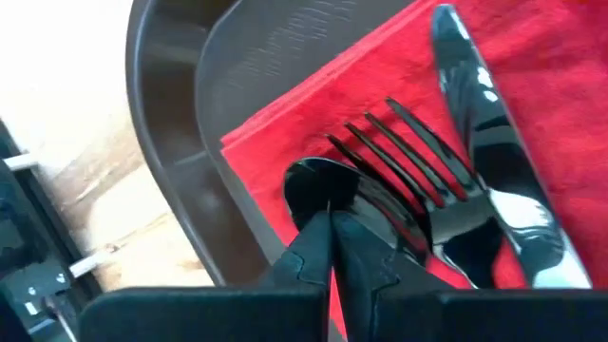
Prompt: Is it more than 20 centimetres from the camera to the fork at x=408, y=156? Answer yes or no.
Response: No.

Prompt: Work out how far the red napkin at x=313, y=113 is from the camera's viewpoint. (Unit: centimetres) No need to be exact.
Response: I'd say 10 centimetres.

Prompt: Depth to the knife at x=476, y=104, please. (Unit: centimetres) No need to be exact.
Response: About 8 centimetres.

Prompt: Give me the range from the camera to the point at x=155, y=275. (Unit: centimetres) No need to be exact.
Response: It's 23 centimetres away.

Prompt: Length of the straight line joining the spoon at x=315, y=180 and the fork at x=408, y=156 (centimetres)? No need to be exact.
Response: approx 3 centimetres

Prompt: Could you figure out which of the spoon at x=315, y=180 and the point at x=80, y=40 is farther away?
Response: The more distant is the point at x=80, y=40.

